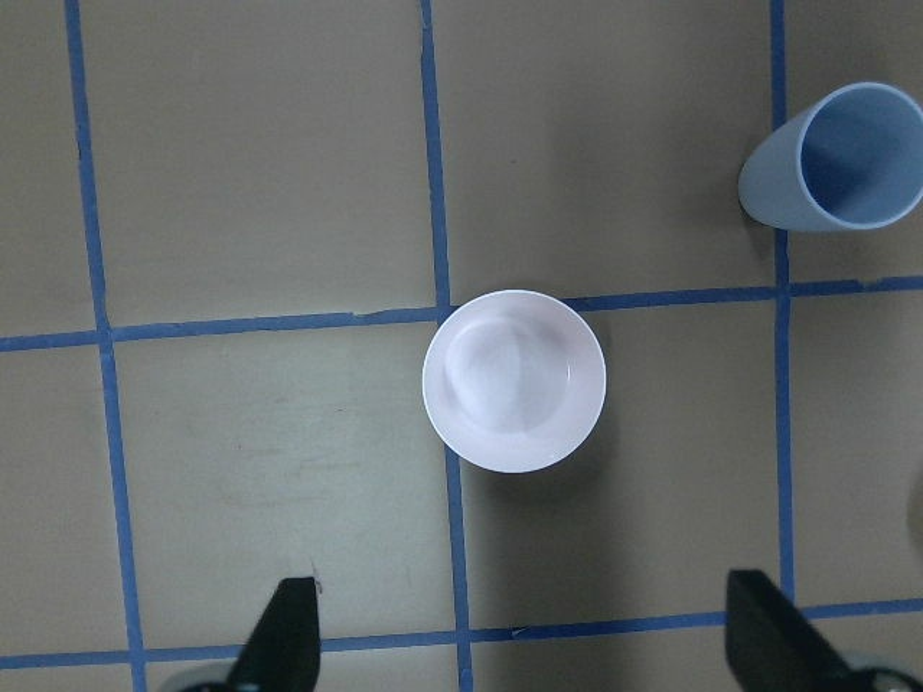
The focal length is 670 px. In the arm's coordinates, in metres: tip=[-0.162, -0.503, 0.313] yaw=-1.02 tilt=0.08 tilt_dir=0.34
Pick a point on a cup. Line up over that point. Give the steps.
Cup: pixel (841, 169)
Where the gripper would land: (479, 413)
Error right in the picture ~ 0.237 m
Error up in the picture ~ 0.160 m
Picture right, in the arm's axes = (cos(yaw), sin(yaw)) = (cos(-1.02), sin(-1.02)) = (0.523, -0.852)
Picture up, in the arm's axes = (-sin(yaw), cos(yaw)) = (0.852, 0.523)
Move = error right * picture right + error up * picture up = 0.237 * (0.523, -0.852) + 0.160 * (0.852, 0.523) = (0.260, -0.118) m
New position = tip + move = (-0.162, -0.503) + (0.260, -0.118) = (0.098, -0.621) m
Length of the move = sqrt(0.260**2 + (-0.118)**2) = 0.286 m
Lined up already (within 0.02 m)? 0.286 >= 0.02, so no
